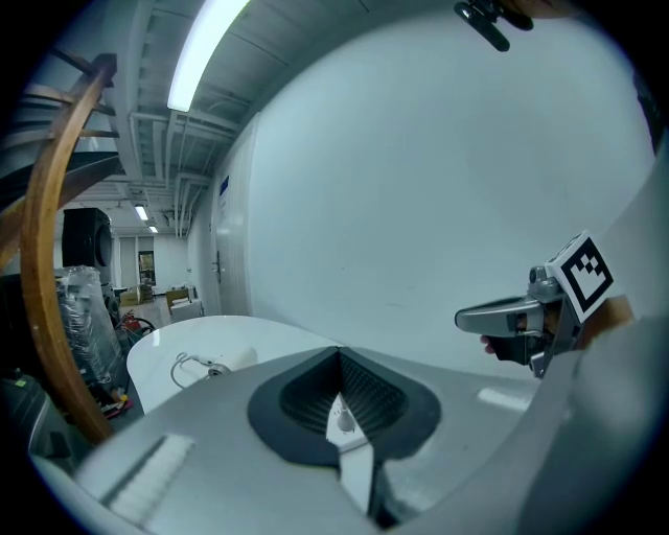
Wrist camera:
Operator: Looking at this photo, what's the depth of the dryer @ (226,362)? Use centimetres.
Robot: 27.0 cm.
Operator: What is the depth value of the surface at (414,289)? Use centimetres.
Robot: 35.0 cm.
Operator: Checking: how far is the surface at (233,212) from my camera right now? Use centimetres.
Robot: 100.6 cm.
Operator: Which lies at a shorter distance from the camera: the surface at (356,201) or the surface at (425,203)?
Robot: The surface at (425,203).
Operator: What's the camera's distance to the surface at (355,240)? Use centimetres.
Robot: 43.5 cm.
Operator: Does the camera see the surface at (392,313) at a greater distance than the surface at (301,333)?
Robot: No.
